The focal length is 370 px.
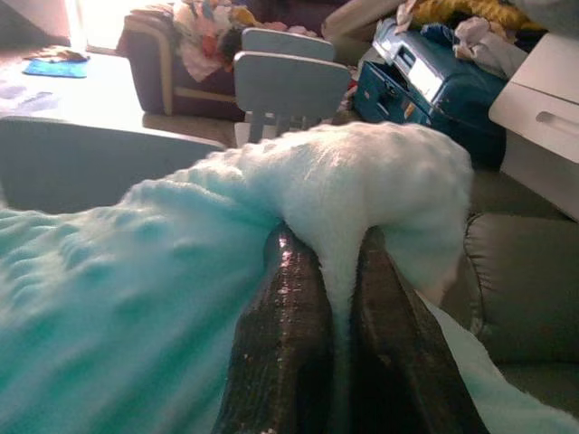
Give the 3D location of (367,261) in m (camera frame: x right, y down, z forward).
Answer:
(0.016, 0.010, 0.071)

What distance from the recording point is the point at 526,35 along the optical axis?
0.899 meters

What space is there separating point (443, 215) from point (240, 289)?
2.56 inches

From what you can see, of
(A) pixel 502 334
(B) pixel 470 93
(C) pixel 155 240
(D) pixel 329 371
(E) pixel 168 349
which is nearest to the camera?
(D) pixel 329 371

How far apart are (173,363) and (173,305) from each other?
14mm

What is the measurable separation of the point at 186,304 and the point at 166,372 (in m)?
0.016

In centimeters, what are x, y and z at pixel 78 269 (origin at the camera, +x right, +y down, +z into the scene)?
(-5.6, 1.6, 9.7)

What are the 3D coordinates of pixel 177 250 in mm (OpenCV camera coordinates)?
(-30, 11, 99)

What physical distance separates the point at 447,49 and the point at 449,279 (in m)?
1.061

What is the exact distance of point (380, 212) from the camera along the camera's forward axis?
0.090 metres

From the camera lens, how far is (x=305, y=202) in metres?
0.079

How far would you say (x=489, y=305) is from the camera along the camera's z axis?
1.764 ft

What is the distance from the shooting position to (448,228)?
11.5 centimetres

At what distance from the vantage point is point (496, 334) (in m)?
0.528

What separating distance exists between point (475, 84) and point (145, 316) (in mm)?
948

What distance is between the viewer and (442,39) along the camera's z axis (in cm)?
102.1

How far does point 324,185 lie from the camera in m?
0.078

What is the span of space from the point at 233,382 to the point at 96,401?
1.56 inches

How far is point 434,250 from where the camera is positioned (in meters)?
0.117

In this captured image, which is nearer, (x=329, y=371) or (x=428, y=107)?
(x=329, y=371)

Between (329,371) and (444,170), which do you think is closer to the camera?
(329,371)

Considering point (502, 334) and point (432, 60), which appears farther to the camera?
point (432, 60)

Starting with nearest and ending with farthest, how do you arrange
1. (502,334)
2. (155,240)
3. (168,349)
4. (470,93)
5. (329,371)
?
(329,371) < (168,349) < (155,240) < (502,334) < (470,93)
